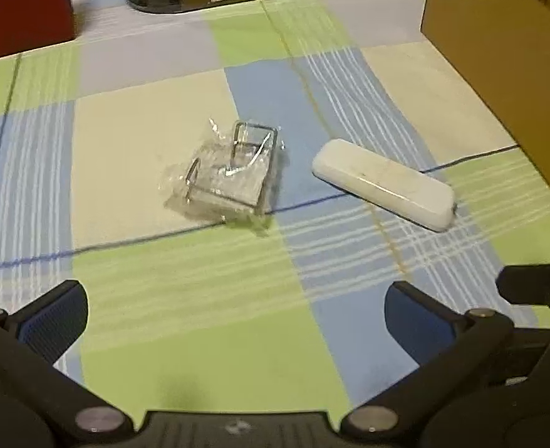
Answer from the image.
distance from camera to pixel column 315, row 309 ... 28.9 cm
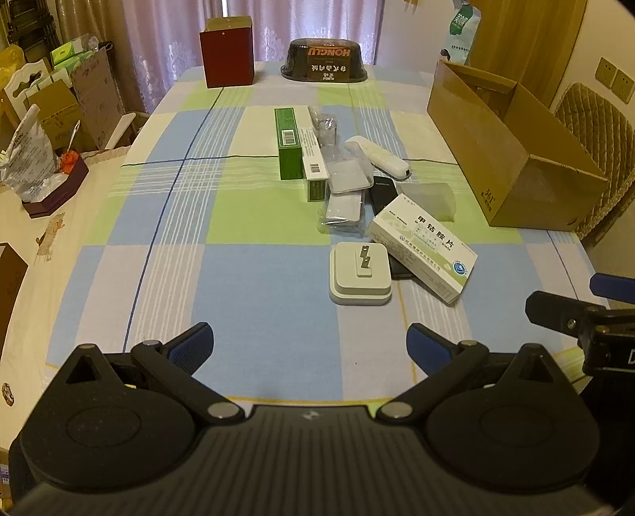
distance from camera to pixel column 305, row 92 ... 56.7 cm
